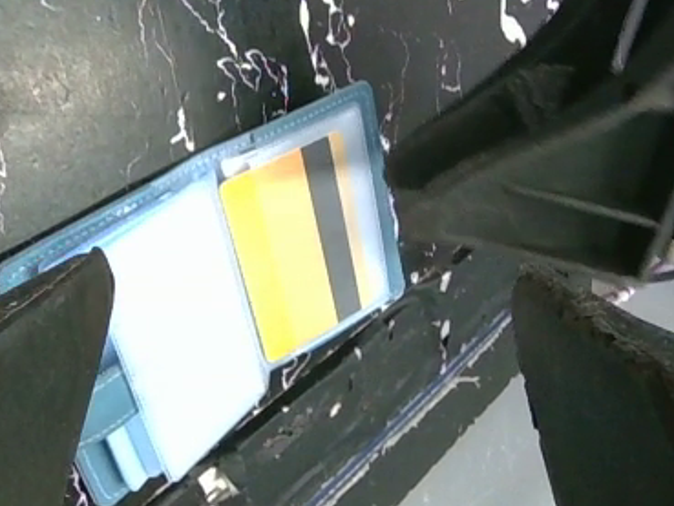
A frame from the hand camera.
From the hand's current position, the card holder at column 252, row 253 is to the left.
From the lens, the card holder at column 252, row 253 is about 26.7cm away.
